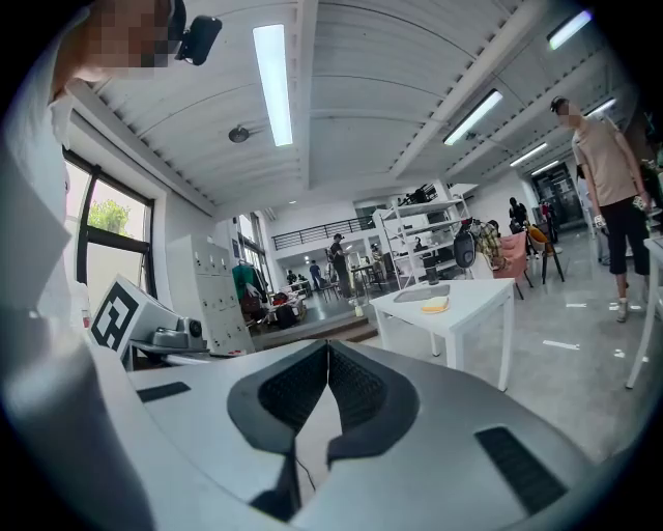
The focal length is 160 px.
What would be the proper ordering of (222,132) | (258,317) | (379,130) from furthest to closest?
(258,317), (379,130), (222,132)

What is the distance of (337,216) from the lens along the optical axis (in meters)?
5.27

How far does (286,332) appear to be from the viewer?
8.652 ft

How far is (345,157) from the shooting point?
243.7 centimetres

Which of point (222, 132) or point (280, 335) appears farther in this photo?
point (280, 335)

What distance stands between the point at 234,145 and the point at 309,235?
12.024ft

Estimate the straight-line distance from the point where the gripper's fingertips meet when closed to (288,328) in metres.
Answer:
2.94

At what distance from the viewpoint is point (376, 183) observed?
123.19 inches

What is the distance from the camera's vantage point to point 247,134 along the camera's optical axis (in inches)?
45.34

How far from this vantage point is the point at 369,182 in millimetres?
3107

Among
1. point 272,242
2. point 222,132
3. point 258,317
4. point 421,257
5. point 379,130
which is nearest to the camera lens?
point 222,132

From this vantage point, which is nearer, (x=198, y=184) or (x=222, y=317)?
(x=222, y=317)

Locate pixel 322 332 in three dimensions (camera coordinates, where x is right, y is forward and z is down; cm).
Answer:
(-12.6, 239.6, 111.8)

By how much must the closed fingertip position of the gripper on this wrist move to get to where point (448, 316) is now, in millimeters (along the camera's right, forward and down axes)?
(491, 432, 169)

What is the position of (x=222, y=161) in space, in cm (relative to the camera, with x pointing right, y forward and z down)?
(-151.9, 170.8, -142.6)

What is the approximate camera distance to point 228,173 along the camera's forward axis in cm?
199.8

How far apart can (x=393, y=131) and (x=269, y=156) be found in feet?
6.37

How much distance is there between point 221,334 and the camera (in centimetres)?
151.1

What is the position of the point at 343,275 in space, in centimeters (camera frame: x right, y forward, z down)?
(33.0, 399.3, 31.9)

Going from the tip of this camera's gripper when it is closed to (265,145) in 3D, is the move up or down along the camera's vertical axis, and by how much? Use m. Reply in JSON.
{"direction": "up", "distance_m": 1.635}

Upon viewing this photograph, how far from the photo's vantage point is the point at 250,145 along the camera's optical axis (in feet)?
5.39

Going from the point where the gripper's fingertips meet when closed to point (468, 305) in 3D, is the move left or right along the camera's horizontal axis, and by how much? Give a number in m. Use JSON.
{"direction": "right", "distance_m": 0.624}

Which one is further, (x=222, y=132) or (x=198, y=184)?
(x=198, y=184)

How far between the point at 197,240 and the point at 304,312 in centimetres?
273.7

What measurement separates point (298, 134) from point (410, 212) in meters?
2.53

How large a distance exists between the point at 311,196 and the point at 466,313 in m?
2.97

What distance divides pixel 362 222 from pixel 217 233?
4262 mm
